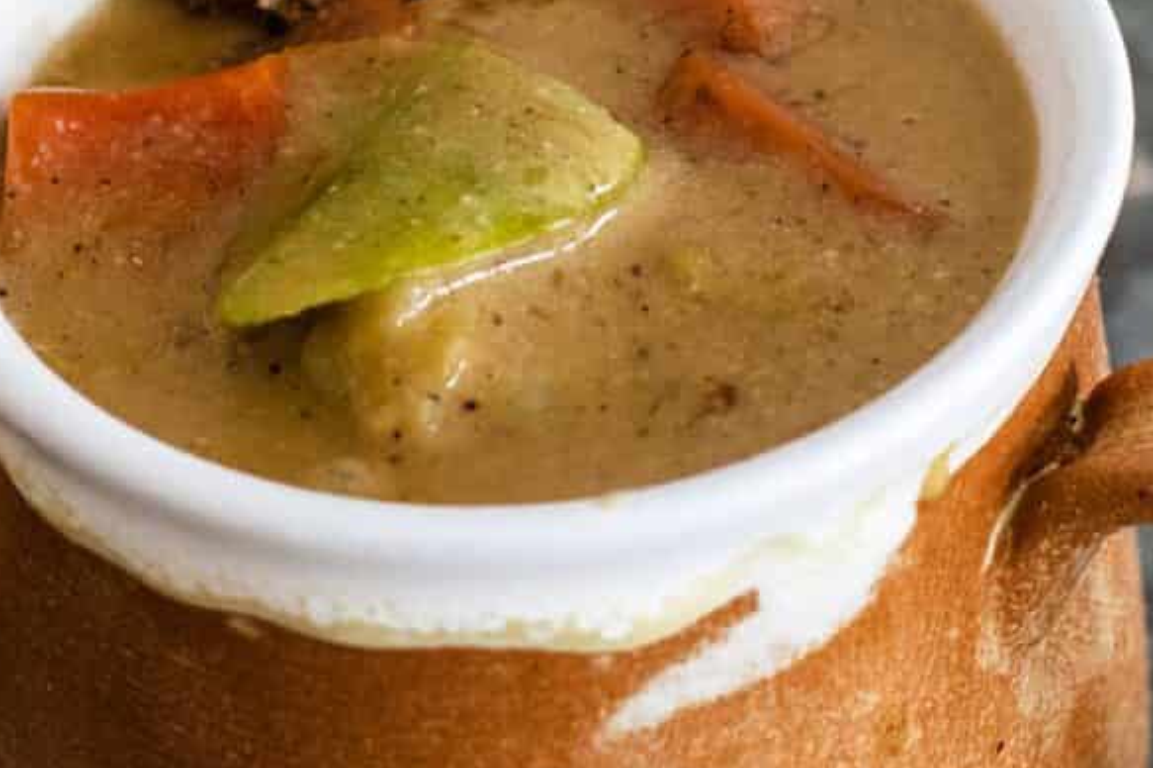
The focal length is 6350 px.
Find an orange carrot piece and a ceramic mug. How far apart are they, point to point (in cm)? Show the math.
Orange carrot piece: at (147, 135), depth ≈ 46.6 cm
Ceramic mug: at (633, 701), depth ≈ 44.1 cm
Gap across the image ≈ 5.3 cm
Depth gap = 46.6 - 44.1 = 2.5 cm
Total distance = √(gap across the image² + depth gap²) = √(5.3² + 2.5²) = 5.9 cm
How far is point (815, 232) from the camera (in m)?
0.458
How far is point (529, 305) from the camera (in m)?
0.450
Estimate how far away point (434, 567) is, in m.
0.427
